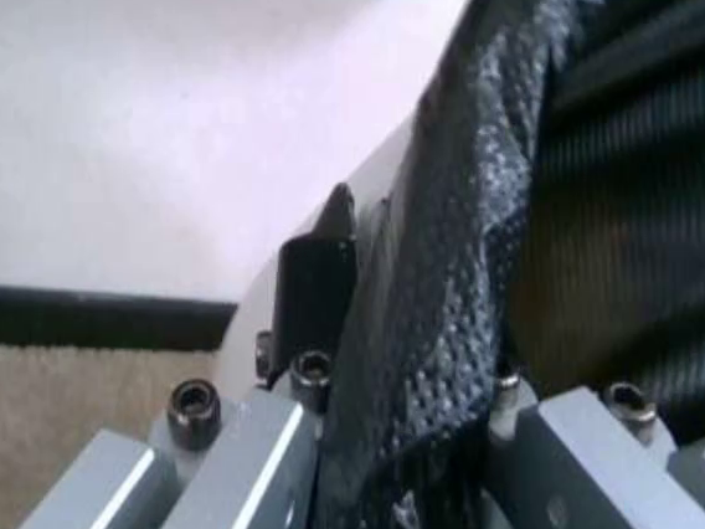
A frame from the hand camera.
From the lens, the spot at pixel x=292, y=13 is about 45.7 cm away.
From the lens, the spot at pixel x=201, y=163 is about 50.9 cm away.
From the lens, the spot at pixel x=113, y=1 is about 39.6 cm away.
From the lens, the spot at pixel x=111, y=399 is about 56.0 cm away.
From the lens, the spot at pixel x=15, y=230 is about 47.3 cm away.
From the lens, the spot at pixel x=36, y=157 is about 44.3 cm away.
